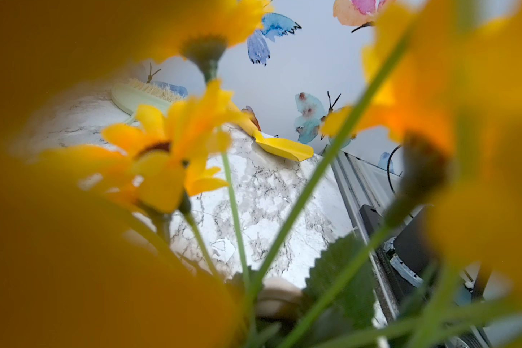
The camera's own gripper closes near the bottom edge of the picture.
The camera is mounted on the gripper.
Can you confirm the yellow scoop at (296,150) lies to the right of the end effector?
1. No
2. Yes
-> 2
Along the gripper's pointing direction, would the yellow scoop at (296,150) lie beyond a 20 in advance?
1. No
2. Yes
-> 1
